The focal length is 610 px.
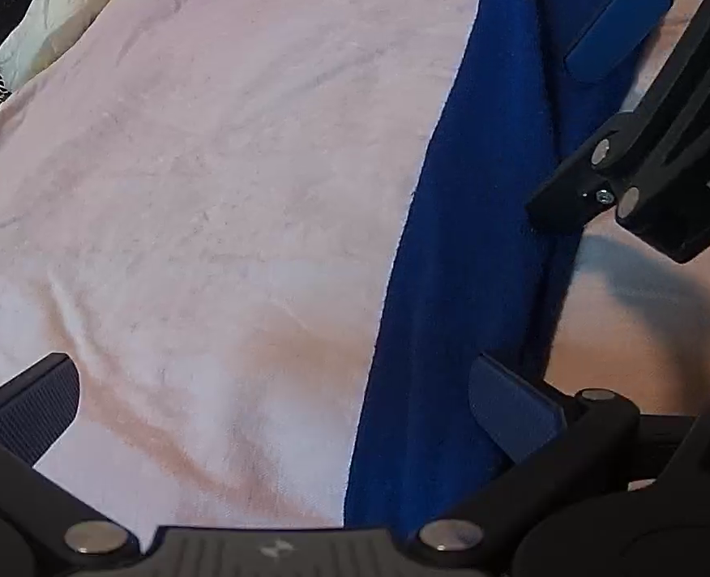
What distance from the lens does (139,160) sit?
1.057 ft

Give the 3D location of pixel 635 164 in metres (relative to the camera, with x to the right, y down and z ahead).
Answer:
(0.059, -0.024, 0.116)

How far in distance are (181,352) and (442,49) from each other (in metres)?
0.18

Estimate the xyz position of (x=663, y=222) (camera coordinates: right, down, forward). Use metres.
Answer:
(0.062, -0.011, 0.109)

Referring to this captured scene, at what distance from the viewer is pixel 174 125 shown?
1.092ft

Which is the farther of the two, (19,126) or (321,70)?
(19,126)

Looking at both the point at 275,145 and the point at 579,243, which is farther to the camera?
the point at 275,145

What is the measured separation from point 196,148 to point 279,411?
0.576 feet

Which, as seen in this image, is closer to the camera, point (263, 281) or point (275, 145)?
point (263, 281)

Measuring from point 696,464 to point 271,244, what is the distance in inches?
7.31

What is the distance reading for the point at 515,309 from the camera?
16.8cm

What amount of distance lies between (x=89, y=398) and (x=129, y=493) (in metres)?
0.05

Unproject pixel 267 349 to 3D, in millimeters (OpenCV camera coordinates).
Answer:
(-29, 21, 203)

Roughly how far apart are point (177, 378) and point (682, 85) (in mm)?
181

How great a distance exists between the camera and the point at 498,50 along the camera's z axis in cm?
21.2

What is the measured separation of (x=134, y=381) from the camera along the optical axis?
0.22m

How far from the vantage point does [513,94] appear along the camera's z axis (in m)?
0.20

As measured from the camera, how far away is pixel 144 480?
18.4 cm

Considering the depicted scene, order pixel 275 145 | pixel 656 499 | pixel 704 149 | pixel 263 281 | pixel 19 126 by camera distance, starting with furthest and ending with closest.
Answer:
pixel 19 126 → pixel 275 145 → pixel 263 281 → pixel 704 149 → pixel 656 499

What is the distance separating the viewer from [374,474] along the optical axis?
149 mm

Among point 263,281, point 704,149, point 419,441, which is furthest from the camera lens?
point 263,281

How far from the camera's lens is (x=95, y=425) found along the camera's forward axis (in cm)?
20.6

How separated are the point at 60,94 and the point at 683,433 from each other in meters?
0.58
